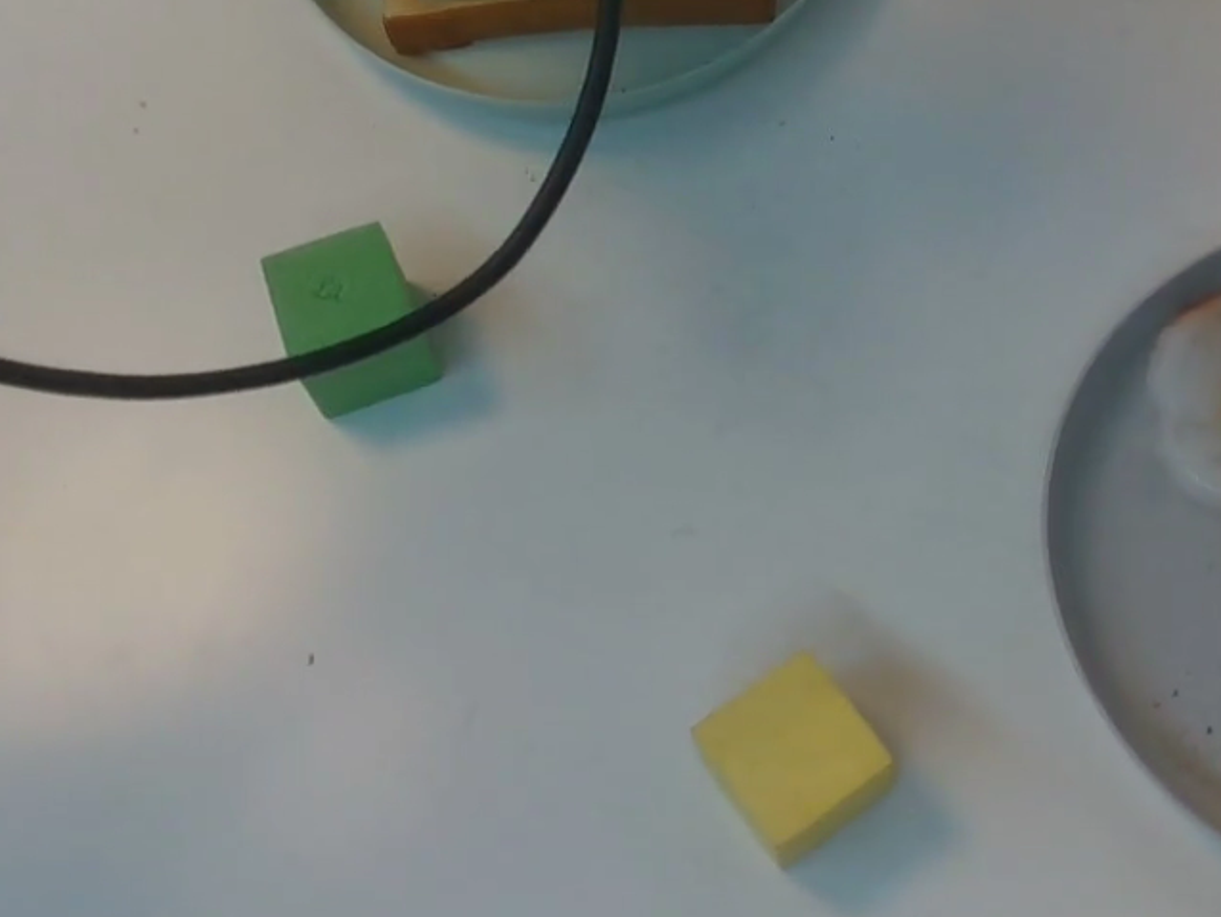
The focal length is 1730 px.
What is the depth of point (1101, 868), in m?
0.42
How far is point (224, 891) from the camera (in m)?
0.44
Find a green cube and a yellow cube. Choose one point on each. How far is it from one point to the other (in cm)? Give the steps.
Green cube: at (339, 293), depth ≈ 45.6 cm
Yellow cube: at (799, 762), depth ≈ 40.5 cm
Offset in the image plane ≈ 16.4 cm
Depth offset = 45.6 − 40.5 = 5.1 cm
Distance = √(offset in the image plane² + depth offset²) = √(16.4² + 5.1²) = 17.2 cm
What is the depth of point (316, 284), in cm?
45.7
